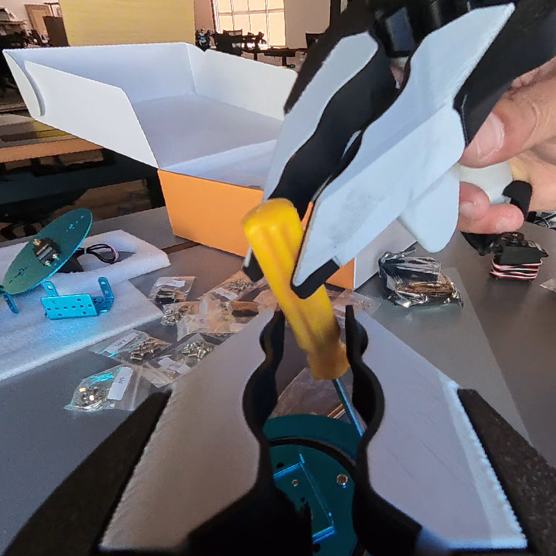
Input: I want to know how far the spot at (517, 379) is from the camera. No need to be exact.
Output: 29cm
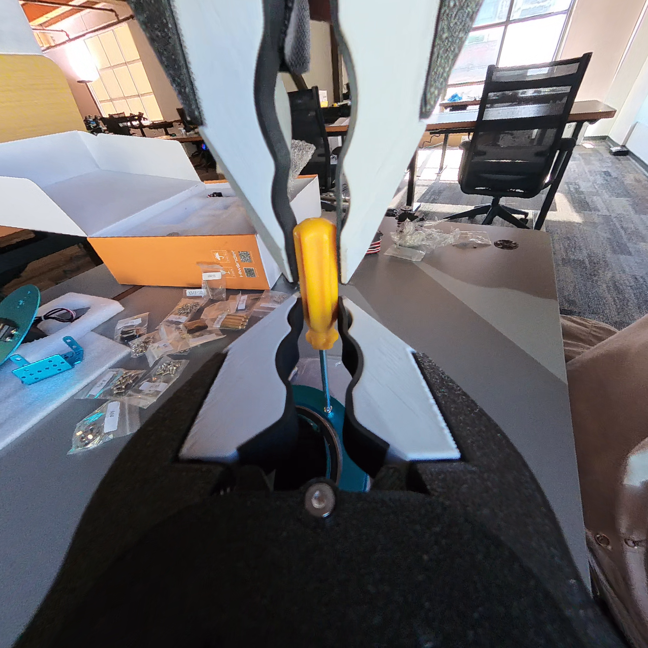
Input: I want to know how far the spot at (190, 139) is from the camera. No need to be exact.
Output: 296cm
